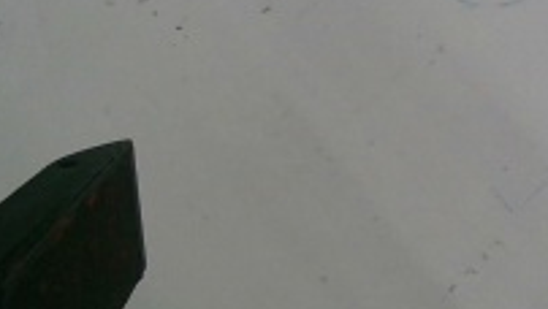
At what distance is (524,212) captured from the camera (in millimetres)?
264

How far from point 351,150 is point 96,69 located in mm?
122

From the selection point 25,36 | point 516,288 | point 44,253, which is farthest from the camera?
point 25,36

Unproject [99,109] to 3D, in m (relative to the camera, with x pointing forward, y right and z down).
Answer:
(0.275, -0.077, -0.020)

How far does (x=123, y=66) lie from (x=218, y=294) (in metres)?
0.11

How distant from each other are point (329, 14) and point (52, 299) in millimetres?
232

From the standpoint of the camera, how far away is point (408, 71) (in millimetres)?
276

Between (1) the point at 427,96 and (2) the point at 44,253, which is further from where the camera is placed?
(1) the point at 427,96

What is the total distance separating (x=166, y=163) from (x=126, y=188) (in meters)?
0.18

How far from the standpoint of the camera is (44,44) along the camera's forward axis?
280 mm

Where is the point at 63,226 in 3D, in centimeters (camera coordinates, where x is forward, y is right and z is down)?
(7.3, -2.4, 0.8)

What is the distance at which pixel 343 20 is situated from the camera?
281 mm

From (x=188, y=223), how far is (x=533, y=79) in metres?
0.18

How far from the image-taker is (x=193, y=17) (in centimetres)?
28.2

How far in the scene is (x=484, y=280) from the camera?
0.26 metres

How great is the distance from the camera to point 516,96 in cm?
27.3

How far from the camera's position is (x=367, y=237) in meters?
0.26

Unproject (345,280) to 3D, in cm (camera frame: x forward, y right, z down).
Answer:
(26.0, 3.2, 5.5)

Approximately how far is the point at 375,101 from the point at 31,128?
6.10 inches

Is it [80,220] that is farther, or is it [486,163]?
[486,163]

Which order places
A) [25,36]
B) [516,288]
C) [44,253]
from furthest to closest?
[25,36], [516,288], [44,253]

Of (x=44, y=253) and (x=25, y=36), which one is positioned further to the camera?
(x=25, y=36)

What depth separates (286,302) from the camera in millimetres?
259
